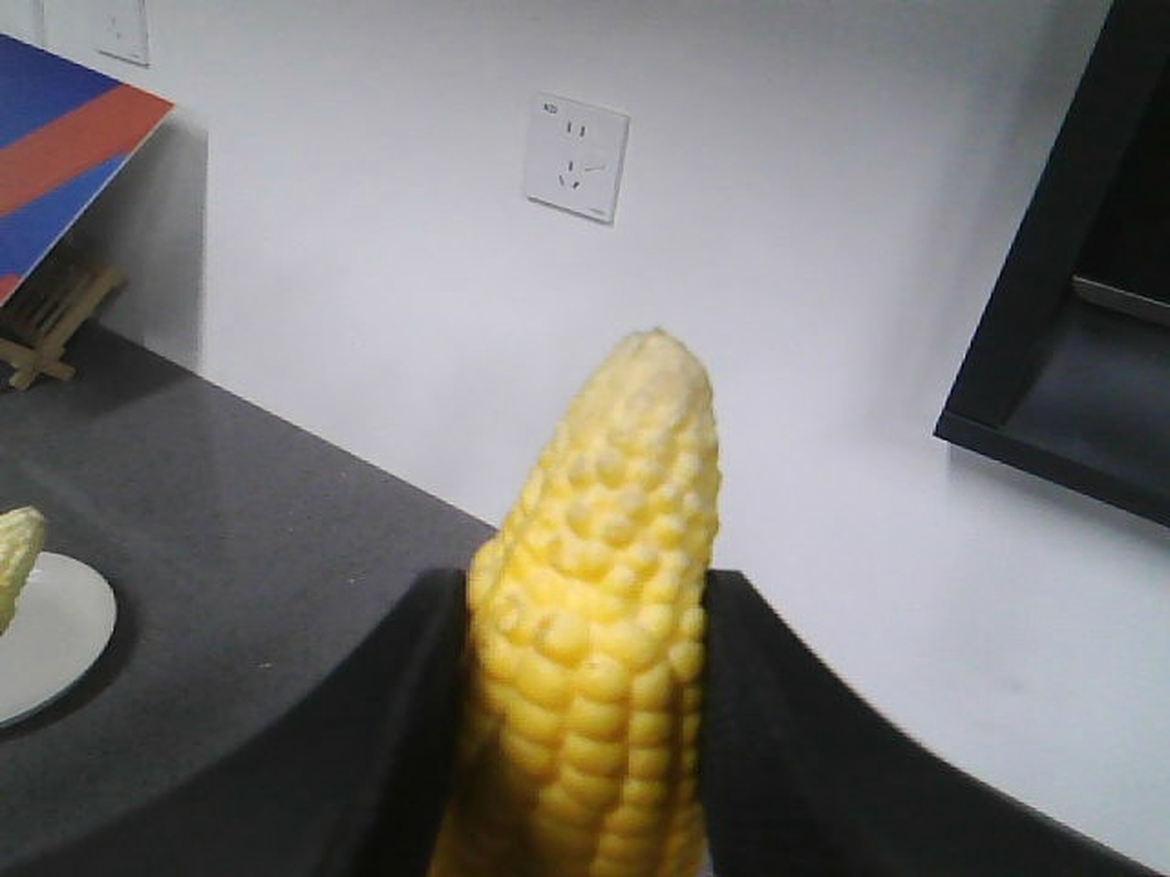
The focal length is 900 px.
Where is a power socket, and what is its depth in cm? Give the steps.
Location: (574, 159)
Edge pixels: (564, 208), (582, 103)
Size in the image = √((582 - 564)² + (208 - 103)²) = 107 px
True size ≈ 8.6 cm
Depth = focal length × true size / size in the image = 900 × 8.6 / 107 = 72.3 cm
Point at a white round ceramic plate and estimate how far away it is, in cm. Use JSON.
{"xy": [59, 631], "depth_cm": 74.5}
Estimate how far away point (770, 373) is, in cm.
73.3
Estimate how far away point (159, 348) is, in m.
1.15
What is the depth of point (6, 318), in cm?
105.4
